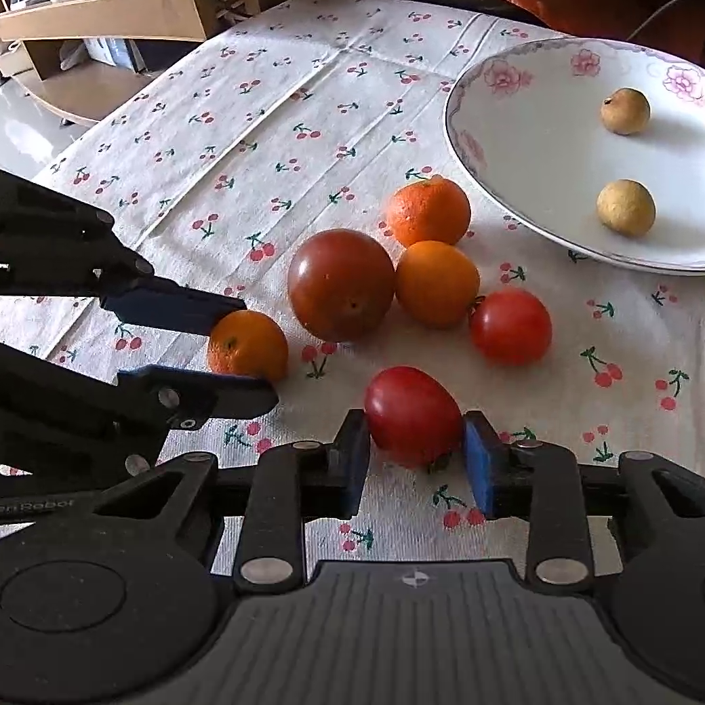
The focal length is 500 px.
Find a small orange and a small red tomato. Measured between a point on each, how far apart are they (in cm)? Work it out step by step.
Small orange: at (248, 346), depth ≈ 16.9 cm
Small red tomato: at (511, 326), depth ≈ 17.1 cm
Difference across the image ≈ 9.2 cm
Depth difference = 17.1 - 16.9 = 0.2 cm
Straight-line distance = √(difference across the image² + depth difference²) = √(9.2² + 0.2²) = 9.2 cm
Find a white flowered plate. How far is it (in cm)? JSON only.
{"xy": [525, 150], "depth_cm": 24.5}
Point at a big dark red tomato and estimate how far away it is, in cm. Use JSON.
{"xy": [341, 285], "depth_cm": 17.4}
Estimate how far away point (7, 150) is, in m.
0.879
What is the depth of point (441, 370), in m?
0.187
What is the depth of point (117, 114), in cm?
30.7
